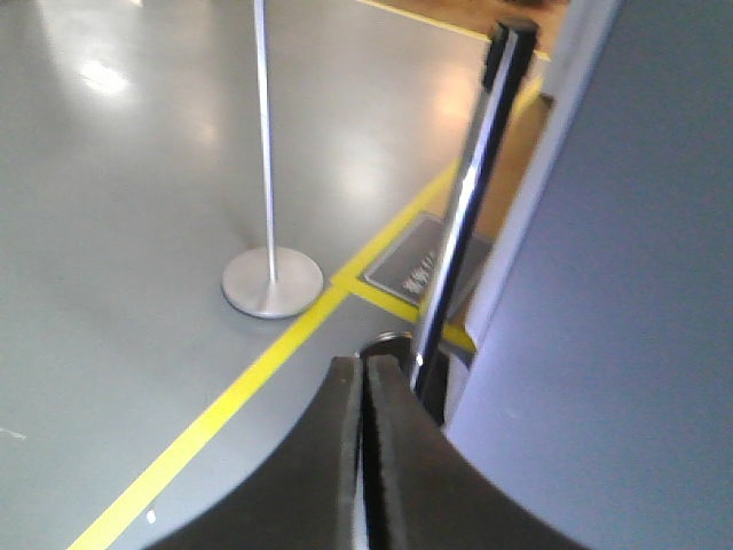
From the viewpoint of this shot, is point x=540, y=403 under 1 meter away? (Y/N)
Y
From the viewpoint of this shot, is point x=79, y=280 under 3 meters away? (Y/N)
Y
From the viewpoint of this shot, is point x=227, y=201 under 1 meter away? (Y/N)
N
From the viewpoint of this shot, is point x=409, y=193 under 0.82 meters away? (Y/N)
N
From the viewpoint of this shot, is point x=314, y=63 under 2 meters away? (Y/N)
N
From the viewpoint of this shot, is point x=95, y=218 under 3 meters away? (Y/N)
Y
